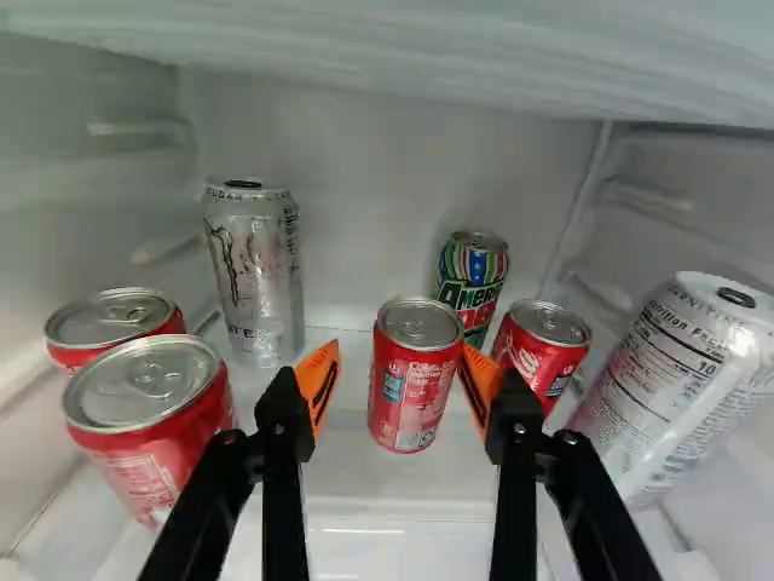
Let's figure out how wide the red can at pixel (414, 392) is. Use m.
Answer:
0.052 m
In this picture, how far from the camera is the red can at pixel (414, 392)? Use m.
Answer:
0.174 m
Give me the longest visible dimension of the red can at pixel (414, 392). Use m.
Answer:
0.110 m
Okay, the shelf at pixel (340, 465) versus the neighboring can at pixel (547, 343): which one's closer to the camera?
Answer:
the neighboring can
